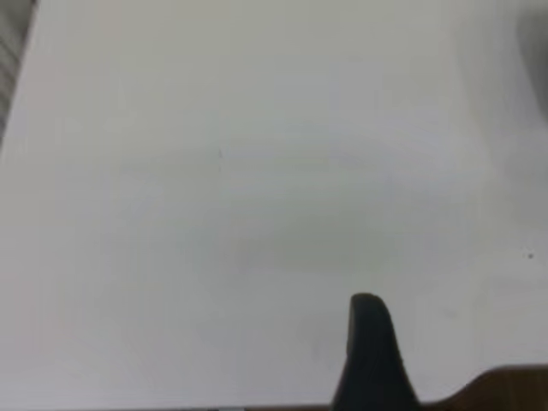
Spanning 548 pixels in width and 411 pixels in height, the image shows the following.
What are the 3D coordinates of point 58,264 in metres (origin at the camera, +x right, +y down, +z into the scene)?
(-0.192, 0.045, 0.458)

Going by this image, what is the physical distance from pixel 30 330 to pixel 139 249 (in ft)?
0.353

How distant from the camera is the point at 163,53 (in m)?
0.551

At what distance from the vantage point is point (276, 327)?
0.425m

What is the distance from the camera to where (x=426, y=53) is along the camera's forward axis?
1.747ft

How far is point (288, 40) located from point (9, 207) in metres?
0.317

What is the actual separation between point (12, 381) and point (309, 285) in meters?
0.248

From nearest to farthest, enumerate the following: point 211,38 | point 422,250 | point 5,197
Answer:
point 422,250, point 5,197, point 211,38

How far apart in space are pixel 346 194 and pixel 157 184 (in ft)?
0.572

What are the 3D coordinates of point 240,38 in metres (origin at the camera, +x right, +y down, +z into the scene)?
(-0.042, -0.183, 0.554)

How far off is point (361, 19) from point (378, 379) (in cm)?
52.4

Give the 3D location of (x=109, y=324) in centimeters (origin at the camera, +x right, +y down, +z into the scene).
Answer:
(-14.0, 9.3, 43.3)

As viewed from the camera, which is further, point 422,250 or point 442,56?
point 442,56

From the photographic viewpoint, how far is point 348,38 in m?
0.546

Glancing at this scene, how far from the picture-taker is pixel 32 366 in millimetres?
422

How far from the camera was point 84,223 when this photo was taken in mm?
473

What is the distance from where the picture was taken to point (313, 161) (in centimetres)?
48.8

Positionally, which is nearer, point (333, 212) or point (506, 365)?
point (506, 365)

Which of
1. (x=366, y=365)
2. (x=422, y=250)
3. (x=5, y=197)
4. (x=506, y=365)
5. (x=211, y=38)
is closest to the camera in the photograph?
(x=366, y=365)

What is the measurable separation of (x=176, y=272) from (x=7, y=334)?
144 mm

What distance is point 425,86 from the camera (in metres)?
0.516

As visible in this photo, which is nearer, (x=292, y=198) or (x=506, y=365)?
(x=506, y=365)

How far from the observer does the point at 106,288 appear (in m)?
0.447
